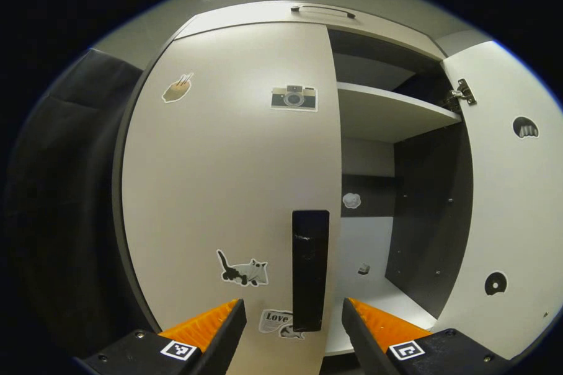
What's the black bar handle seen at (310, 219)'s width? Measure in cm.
2.9 cm
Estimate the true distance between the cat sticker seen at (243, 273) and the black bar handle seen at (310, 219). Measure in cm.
10.1 cm
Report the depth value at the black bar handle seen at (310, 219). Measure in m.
0.156 m
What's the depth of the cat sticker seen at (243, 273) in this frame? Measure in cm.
19.5 cm
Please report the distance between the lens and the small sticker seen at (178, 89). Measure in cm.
15.5 cm
